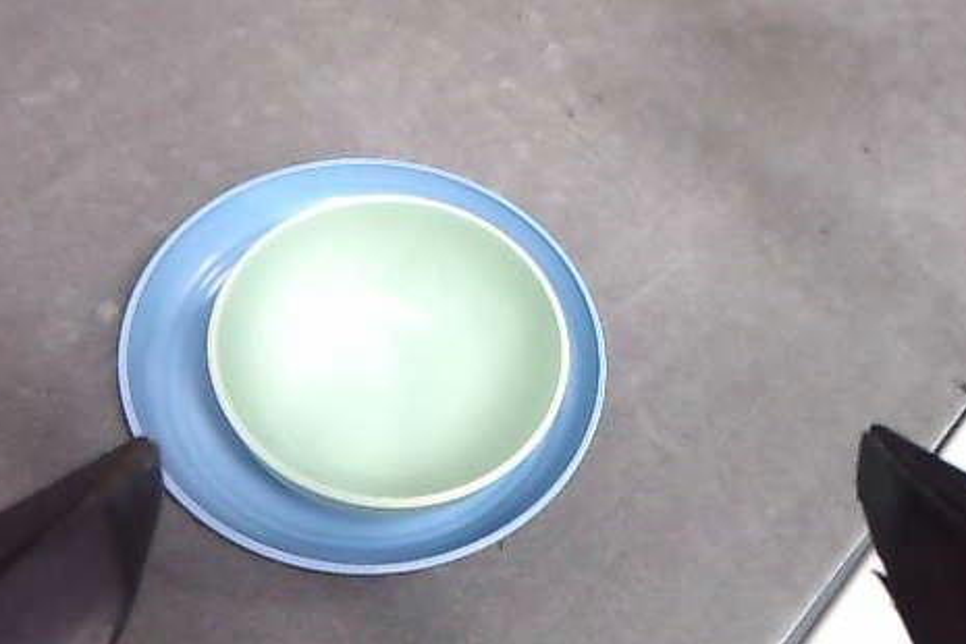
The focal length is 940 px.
**Suppose the blue plate seen at (219, 480) gets bumped rightward in the photo. Does that move it toward the centre? Return JSON.**
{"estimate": "yes"}

**If someone accidentally deleted half the image and the part of the blue plate seen at (219, 480) vanished, which half went, right or left? Return JSON.**
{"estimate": "left"}

